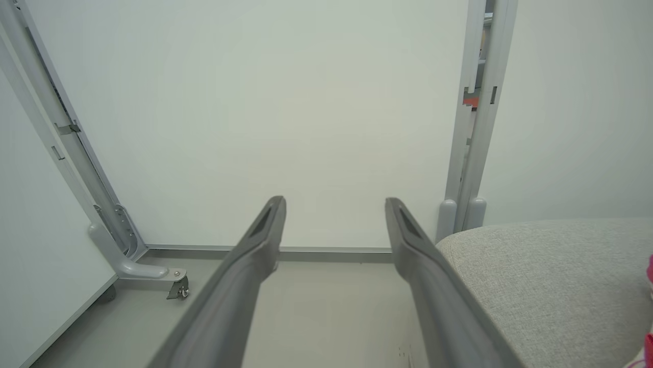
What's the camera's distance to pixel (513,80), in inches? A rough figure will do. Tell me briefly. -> In camera coordinates, pixel (513,80) has a depth of 19 inches.
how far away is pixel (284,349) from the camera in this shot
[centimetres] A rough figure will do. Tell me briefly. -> The distance from the camera to pixel (284,349) is 56 centimetres.
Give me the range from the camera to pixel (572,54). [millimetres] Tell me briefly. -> Pixel (572,54) appears at a camera distance of 454 millimetres.
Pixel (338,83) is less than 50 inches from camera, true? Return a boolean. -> true
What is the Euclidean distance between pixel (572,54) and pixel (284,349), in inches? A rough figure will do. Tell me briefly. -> From pixel (572,54) to pixel (284,349) it is 33 inches.
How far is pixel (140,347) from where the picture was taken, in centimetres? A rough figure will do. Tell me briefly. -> Pixel (140,347) lies at roughly 60 centimetres from the camera.
